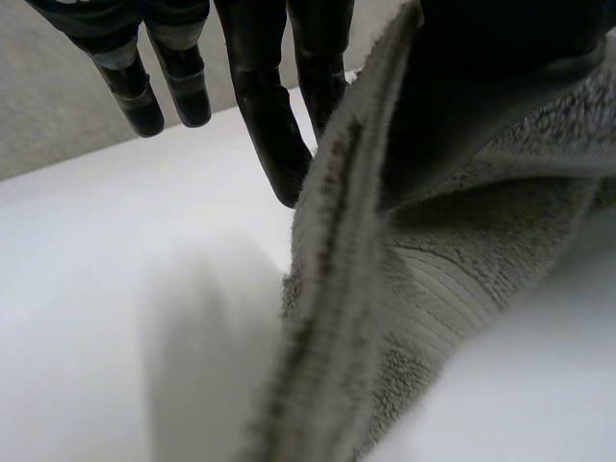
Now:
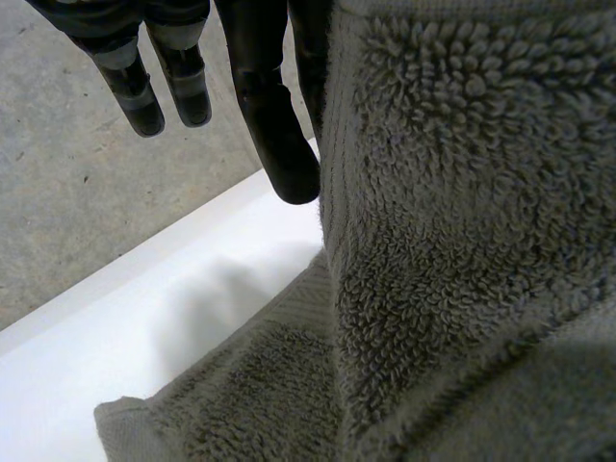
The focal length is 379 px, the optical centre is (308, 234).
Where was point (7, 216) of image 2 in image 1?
[48, 88]
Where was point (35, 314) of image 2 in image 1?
[59, 167]
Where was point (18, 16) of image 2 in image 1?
out of view
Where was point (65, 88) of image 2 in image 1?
out of view
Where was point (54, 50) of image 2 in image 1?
out of view
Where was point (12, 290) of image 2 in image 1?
[44, 144]
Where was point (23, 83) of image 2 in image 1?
out of view
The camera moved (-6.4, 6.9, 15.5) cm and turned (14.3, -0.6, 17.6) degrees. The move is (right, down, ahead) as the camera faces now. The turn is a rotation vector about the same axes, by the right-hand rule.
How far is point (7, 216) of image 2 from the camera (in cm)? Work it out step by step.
Match in image 1: (48, 88)
Lens distortion: small
Corrected for the turn = (48, 88) rotated by (-14.3, 0.6, -17.6) degrees = (46, 267)
Shift in y = 267 − 216 = 51 px
Pixels from centre = 267 − 234 = 33 px
Depth = (focal length × move down − pixels from centre × move ahead) ÷ shift = (379 × 6.9 − 33 × 15.5) ÷ 51 = (2615.1 − 511.5) ÷ 51 = 2103.6 ÷ 51 = 41.2 cm
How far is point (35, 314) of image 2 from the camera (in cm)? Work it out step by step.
Match in image 1: (59, 167)
Lens distortion: small
Corrected for the turn = (59, 167) rotated by (-14.3, 0.6, -17.6) degrees = (67, 339)
Shift in x = 67 − 35 = 32 px
Pixels from centre = 67 − 308 = -241 px
Depth = (focal length × move right − pixels from centre × move ahead) ÷ shift = (379 × (-6.4) − (-241) × 15.5) ÷ 32 = (-2425.6 − (-3735.5)) ÷ 32 = 1309.9 ÷ 32 = 40.9 cm
